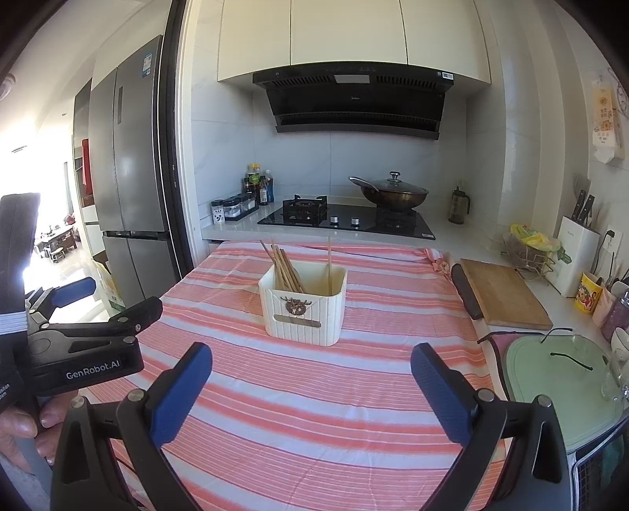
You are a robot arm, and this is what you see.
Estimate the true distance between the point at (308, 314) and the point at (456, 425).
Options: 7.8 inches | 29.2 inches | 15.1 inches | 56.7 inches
15.1 inches
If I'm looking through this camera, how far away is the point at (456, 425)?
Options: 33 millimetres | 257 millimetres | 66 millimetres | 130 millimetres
66 millimetres
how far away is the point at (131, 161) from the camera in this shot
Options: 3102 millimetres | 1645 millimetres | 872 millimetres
872 millimetres
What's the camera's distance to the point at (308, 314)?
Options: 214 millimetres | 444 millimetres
444 millimetres
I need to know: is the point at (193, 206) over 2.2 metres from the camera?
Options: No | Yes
No
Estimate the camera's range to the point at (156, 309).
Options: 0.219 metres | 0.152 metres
0.152 metres
